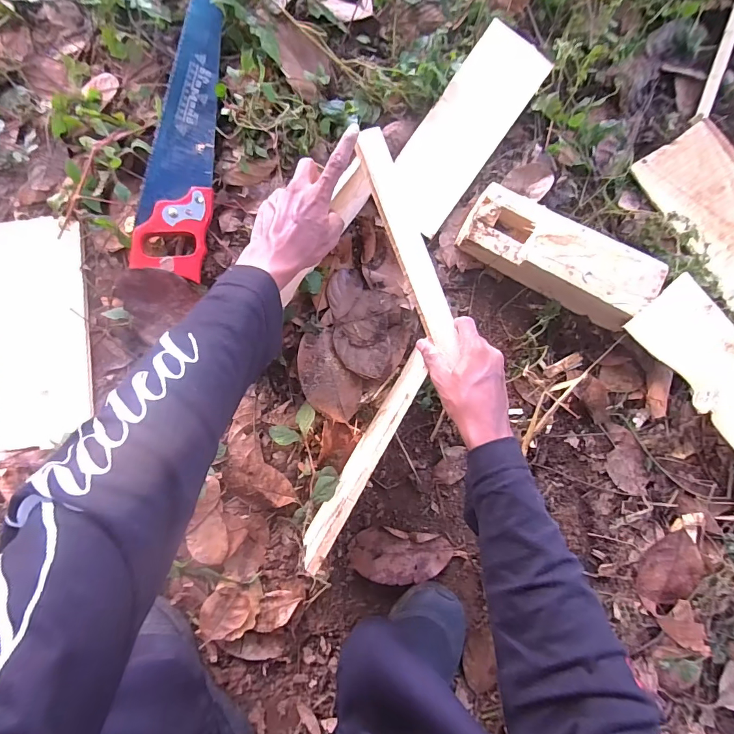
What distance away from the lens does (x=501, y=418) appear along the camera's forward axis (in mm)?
396

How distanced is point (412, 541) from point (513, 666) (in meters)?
0.237

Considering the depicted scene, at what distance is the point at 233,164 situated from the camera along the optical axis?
22.54 inches

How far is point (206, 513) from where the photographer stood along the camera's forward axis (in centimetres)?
53.2

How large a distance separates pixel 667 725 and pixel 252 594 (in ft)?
1.935

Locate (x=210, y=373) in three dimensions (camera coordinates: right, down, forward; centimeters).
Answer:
(-11.8, 0.5, 29.8)

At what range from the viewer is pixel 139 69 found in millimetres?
558

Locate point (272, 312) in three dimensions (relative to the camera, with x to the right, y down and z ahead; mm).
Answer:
(-91, -53, 383)

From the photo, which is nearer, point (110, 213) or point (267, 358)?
point (267, 358)

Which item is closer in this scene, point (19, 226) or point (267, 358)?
point (267, 358)

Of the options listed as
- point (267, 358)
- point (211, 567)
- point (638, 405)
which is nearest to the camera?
point (267, 358)

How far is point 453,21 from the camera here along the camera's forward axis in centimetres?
59.4

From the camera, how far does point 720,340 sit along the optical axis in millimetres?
520

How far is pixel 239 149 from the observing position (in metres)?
0.574

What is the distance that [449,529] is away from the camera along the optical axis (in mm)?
564

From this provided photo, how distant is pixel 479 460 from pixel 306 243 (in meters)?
0.278

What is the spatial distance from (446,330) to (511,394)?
7.74 inches

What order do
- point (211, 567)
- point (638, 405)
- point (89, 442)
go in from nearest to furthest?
point (89, 442) → point (211, 567) → point (638, 405)

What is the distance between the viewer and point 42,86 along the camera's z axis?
585 millimetres

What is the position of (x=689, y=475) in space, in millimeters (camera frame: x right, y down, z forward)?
(460, 156, 566)

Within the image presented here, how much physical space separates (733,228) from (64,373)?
959mm

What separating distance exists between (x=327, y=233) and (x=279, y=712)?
616 mm

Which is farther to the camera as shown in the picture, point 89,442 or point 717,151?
point 717,151
